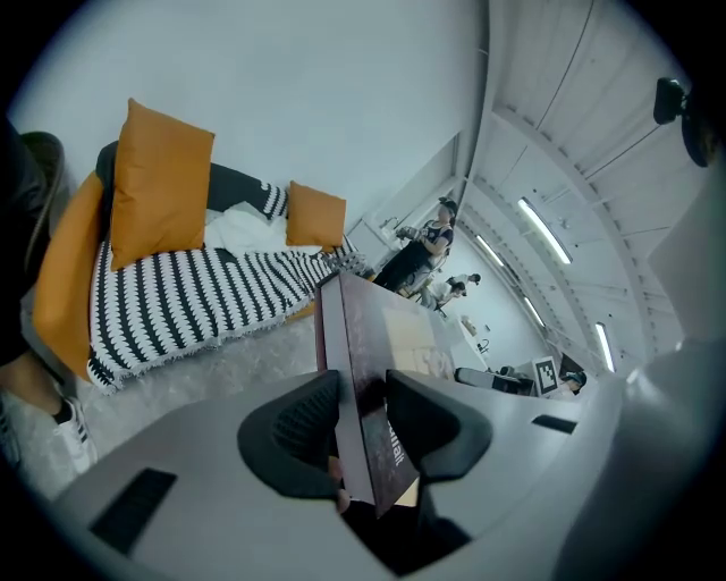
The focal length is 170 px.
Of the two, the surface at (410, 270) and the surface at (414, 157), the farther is the surface at (410, 270).
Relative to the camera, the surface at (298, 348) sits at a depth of 1.1 m.
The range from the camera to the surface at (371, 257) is 1.9 m.
